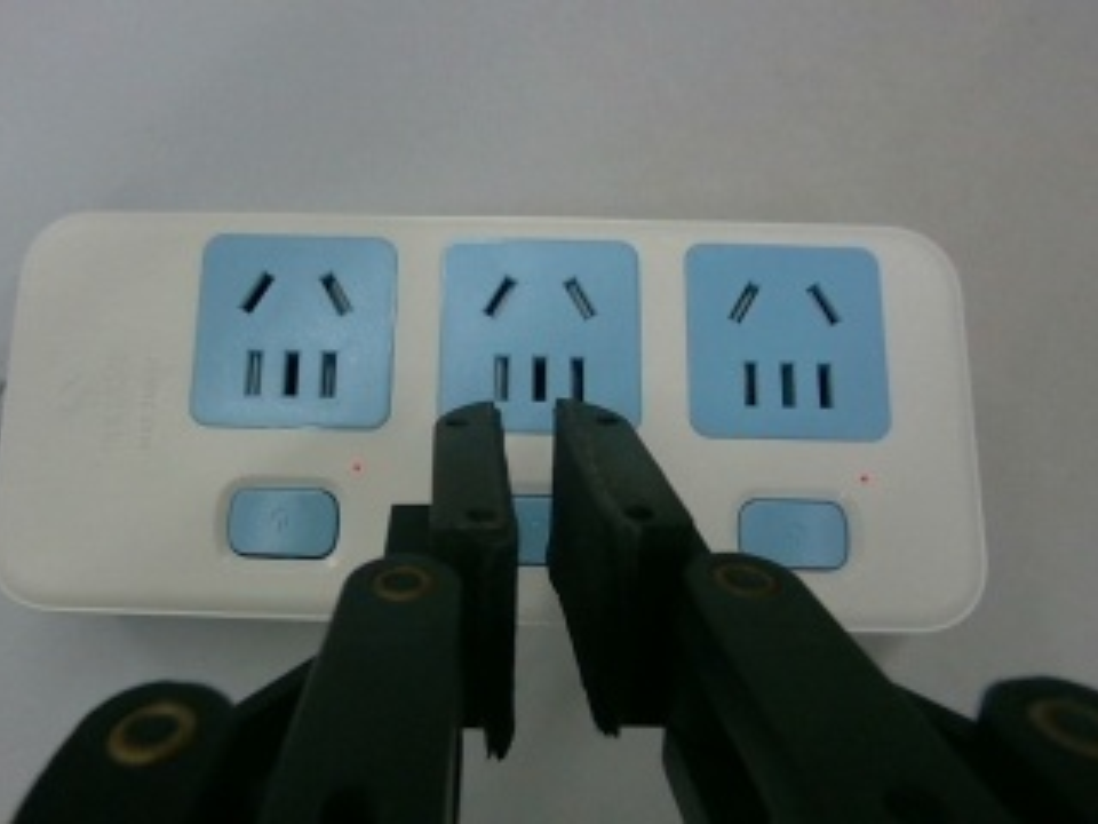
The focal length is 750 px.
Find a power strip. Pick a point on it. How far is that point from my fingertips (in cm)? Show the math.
Where the fingertips would meet: at (530, 461), depth ≈ 11.4 cm
Power strip: at (252, 348), depth ≈ 13.0 cm
Ahead = object depth − fingertip depth = 13.0 − 11.4 = 1.6 cm
Right of the fingertips ≈ -4.7 cm
Down from the fingertips ≈ -1.9 cm
Distance = √(ahead² + right² + down²) = √(1.6² + (-4.7)² + (-1.9)²) = 5.3 cm
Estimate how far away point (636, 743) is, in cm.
14.6
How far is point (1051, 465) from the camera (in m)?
0.156
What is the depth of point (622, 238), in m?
0.134
